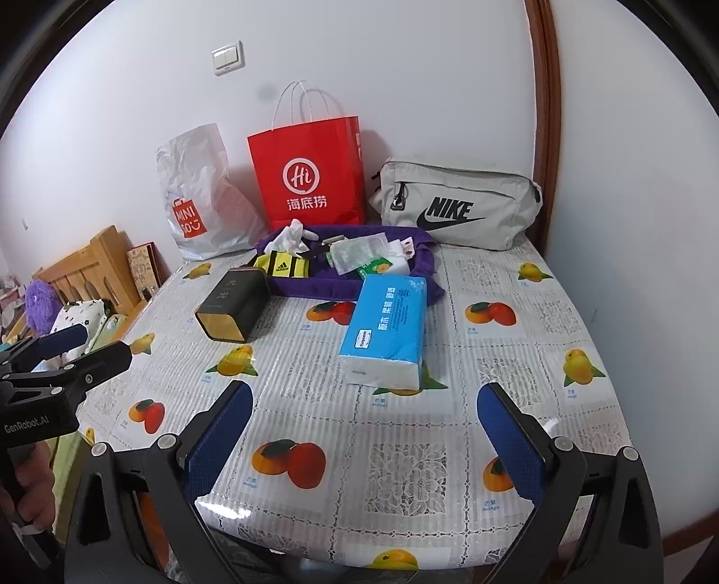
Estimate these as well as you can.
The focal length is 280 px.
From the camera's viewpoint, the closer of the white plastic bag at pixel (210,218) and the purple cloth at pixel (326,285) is the purple cloth.
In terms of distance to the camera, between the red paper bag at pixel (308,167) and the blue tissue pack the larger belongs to the red paper bag.
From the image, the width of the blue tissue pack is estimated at nine centimetres.
